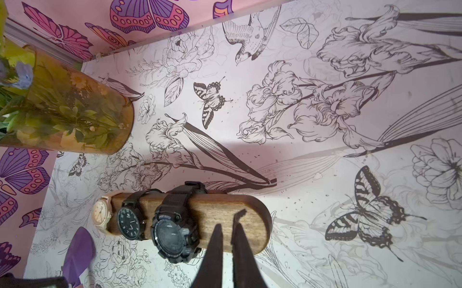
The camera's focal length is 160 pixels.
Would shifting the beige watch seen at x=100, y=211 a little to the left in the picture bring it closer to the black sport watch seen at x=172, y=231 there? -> No.
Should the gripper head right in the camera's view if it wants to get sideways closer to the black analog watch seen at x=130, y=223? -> No.
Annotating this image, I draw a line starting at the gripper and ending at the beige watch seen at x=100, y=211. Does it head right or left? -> Left.
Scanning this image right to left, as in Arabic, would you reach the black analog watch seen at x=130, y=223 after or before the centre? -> After.
